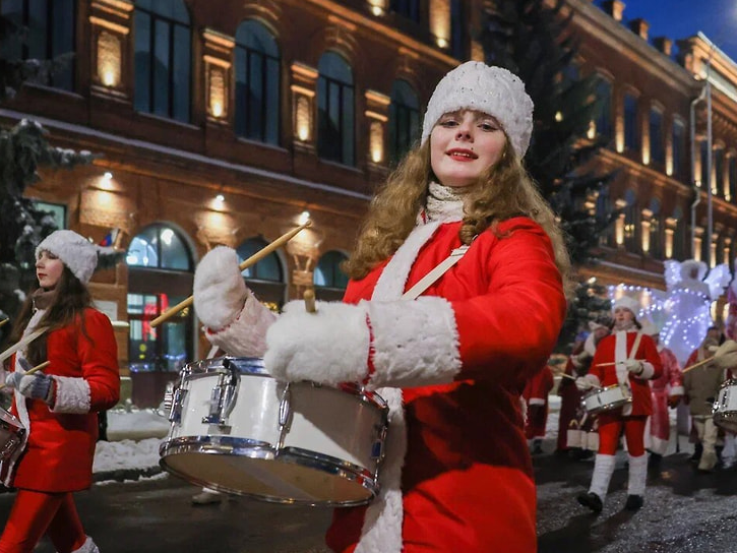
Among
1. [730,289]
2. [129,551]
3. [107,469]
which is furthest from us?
[730,289]

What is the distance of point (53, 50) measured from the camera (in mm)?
17383

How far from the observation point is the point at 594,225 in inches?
890

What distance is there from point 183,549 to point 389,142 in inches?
763

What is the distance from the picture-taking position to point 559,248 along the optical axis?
244 centimetres

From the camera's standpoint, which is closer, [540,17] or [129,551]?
[129,551]

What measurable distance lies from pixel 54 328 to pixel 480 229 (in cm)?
310

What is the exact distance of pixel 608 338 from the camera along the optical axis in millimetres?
10087

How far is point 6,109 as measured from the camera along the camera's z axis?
52.8 ft

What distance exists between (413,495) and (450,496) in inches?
3.7

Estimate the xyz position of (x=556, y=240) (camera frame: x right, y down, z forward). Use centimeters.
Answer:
(53, -10, 245)

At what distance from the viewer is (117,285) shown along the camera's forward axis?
17651 mm

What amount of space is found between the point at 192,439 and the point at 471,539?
73cm

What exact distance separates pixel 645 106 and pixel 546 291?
41324 mm

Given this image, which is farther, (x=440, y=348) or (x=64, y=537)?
(x=64, y=537)

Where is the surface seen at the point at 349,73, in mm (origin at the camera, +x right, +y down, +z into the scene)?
(-542, -5669, 24044)

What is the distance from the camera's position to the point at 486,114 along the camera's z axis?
2.46 m

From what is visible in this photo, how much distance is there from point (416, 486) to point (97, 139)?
659 inches

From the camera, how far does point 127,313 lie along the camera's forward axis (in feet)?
59.0

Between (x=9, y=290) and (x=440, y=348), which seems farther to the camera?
(x=9, y=290)

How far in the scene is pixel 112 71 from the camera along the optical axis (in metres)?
18.2

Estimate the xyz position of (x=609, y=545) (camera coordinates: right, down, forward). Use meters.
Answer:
(2.06, 2.31, 7.46)

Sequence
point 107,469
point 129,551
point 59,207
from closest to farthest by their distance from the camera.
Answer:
point 129,551 → point 107,469 → point 59,207
